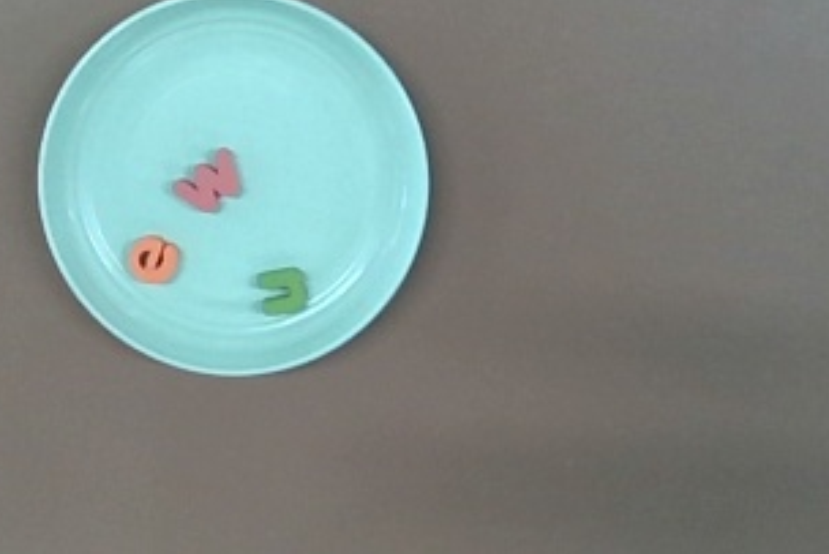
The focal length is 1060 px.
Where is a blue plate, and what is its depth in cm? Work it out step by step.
Position in the image: (249, 75)
Endpoints: (96, 45), (369, 319)
Size in the image = sqrt((369 - 96)^2 + (319 - 45)^2) = 387 px
Actual size: about 19.9 cm
Distance = focal length * actual size / size in the image = 1060 * 19.9 / 387 = 54.5 cm
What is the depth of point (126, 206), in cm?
56.3
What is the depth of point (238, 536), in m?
0.606
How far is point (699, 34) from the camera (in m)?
0.539
